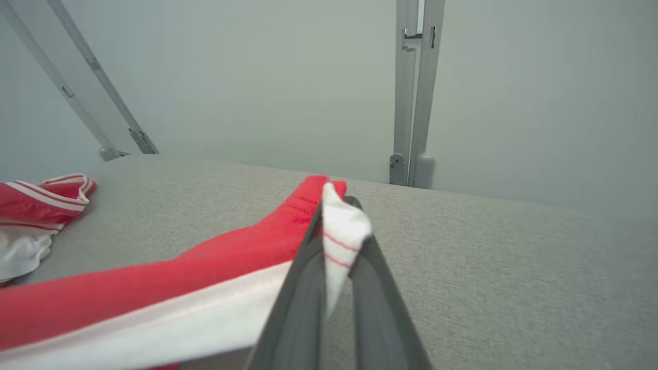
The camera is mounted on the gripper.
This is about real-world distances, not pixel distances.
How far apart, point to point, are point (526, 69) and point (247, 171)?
50.1 cm

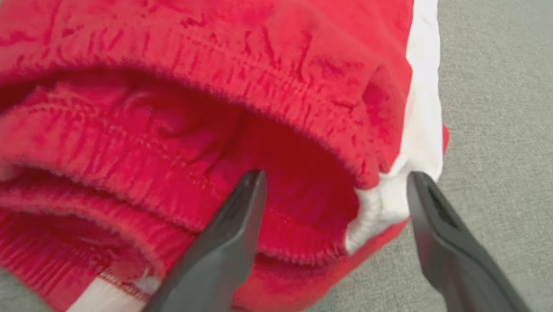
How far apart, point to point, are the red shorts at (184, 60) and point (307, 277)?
7.1 cm

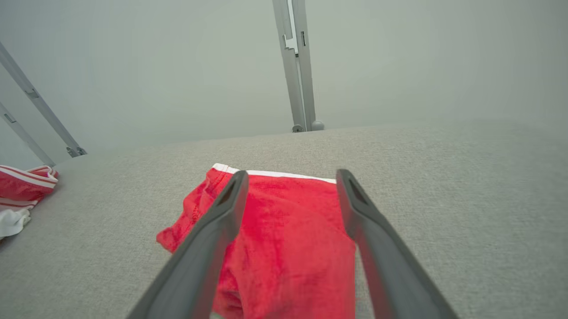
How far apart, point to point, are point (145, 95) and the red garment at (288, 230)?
78.8 cm

